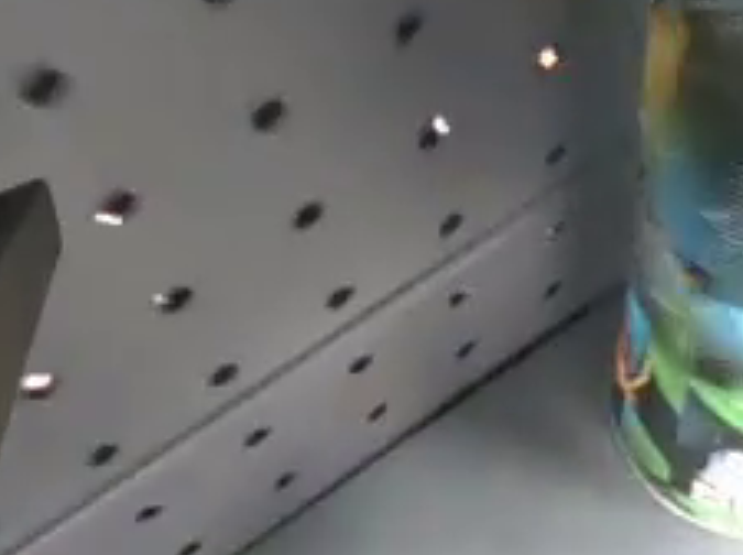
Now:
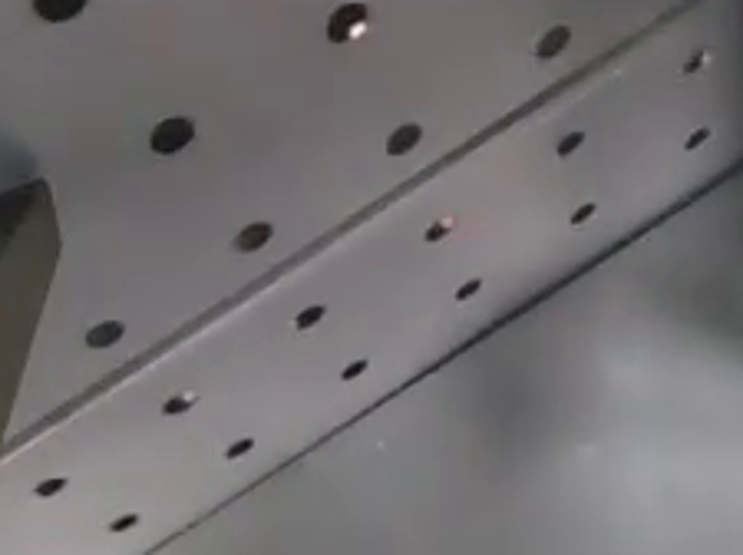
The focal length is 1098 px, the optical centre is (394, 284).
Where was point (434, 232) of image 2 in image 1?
[356, 366]
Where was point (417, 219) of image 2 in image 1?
[344, 357]
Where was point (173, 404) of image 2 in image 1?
[145, 512]
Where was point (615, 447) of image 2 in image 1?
[496, 543]
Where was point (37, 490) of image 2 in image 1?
out of view
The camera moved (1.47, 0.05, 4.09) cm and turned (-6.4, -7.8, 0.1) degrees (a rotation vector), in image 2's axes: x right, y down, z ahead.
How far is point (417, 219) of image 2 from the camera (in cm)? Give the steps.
Same point in image 1: (344, 357)
Lens distortion: small
Corrected for the turn = (344, 357) rotated by (6.4, 7.8, -0.1) degrees = (494, 234)
Disparity in x = 494 - 417 = 77 px
Pixels from centre = 494 - 394 = 100 px
Depth = (focal length * move right - pixels from centre * move ahead) / disparity = (1098 * 1.47 - 100 * 4.09) / 77 = (1614.06 - 409) / 77 = 1205.06 / 77 = 15.7 cm
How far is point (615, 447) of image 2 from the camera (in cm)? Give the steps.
Same point in image 1: (496, 543)
Lens distortion: small
Corrected for the turn = (496, 543) rotated by (6.4, 7.8, -0.1) degrees = (647, 420)
Disparity in x = 647 - 615 = 32 px
Pixels from centre = 647 - 394 = 253 px
Depth = (focal length * move right - pixels from centre * move ahead) / disparity = (1098 * 1.47 - 253 * 4.09) / 32 = (1614.06 - 1034.77) / 32 = 579.29 / 32 = 18.1 cm
